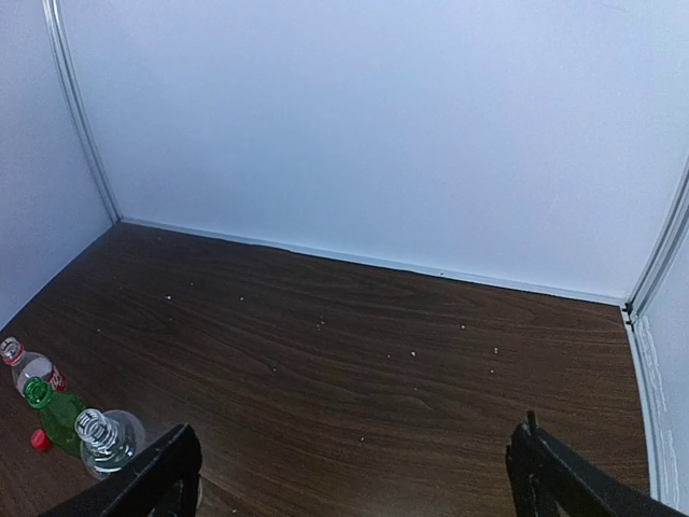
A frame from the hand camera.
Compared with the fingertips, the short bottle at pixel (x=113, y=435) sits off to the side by 185 millimeters left.
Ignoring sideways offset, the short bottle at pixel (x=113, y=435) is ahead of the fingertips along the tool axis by 81 millimeters.
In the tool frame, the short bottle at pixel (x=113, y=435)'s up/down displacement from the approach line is 128 millimeters down.
